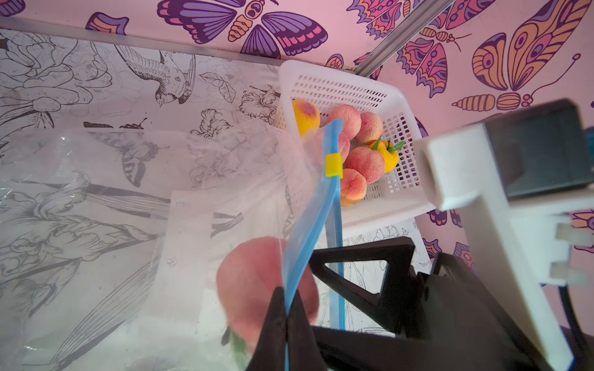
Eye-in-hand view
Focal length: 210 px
Prompt: Find the gripper-frame vertical offset from the pointing axis to the white basket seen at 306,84.
Response: up by 68 mm

Prompt: Ignoring left-right and up-down, how far ahead of the fingers along the approach axis is the white basket?
Response: 306 mm

Prompt: Is the white basket left or right of the gripper, and by how much?
Response: right by 31 mm

Prompt: I need the approach-axis distance from the fingertips to the pink peach seen at 366,160.
Response: 319 mm

